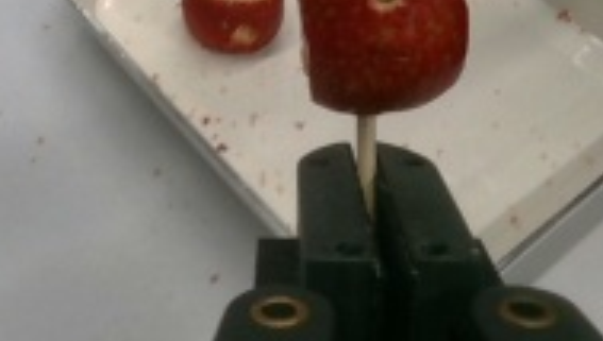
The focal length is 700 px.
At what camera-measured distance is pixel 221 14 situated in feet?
0.611

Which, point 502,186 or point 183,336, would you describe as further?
point 502,186

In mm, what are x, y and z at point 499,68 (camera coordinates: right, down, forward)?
(60, -31, 212)

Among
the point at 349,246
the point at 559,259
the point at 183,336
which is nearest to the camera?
the point at 349,246

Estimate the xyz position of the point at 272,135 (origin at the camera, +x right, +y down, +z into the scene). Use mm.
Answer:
(-8, -9, 182)

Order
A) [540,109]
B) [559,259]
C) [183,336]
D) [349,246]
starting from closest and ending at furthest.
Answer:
[349,246], [183,336], [559,259], [540,109]

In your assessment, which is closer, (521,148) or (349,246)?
(349,246)

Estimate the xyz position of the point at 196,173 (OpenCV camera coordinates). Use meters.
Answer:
(-0.027, 0.001, 0.175)

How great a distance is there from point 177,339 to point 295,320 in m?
0.085

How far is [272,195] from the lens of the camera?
17.0cm

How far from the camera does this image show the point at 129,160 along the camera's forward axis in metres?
0.174

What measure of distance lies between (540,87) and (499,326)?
0.159m

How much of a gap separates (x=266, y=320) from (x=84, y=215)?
0.344 ft

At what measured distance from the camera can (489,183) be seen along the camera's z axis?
0.184 meters

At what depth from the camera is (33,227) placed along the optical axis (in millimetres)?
158

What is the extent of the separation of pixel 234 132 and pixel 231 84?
0.68 inches

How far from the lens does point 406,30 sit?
0.071 m

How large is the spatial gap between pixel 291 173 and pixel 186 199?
0.027 meters

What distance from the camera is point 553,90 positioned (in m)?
0.210

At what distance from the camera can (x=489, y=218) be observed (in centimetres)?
17.7

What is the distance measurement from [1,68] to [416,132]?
0.114 meters

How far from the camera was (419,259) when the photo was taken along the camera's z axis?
7.4 centimetres

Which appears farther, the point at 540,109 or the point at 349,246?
the point at 540,109
